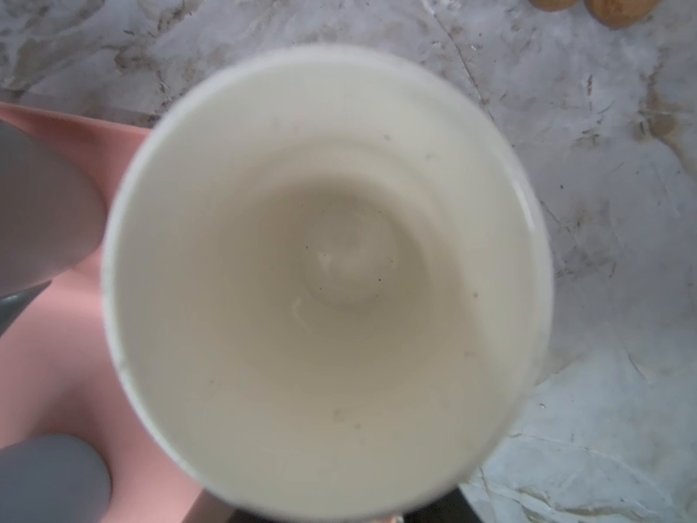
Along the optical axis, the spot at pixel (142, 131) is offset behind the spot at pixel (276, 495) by 4 inches.
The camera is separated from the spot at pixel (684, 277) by 6 inches.
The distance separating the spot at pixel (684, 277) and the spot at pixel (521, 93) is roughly 5 inches.
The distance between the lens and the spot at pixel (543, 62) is 6 inches.
